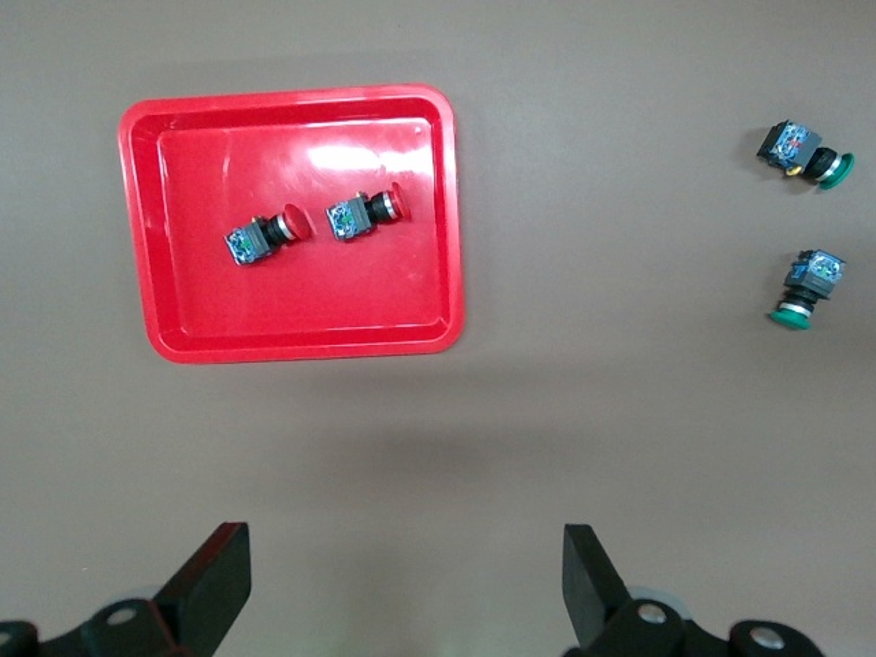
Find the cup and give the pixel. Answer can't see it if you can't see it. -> can't see it
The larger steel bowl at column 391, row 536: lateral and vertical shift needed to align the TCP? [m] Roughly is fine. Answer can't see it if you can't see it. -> can't see it
L/R offset to the tray at column 294, row 340 from the tips? [m] Roughly is fine. Answer can't see it if you can't see it. -> Left: 0.15 meters
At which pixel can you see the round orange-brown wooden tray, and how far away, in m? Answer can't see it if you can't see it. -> can't see it
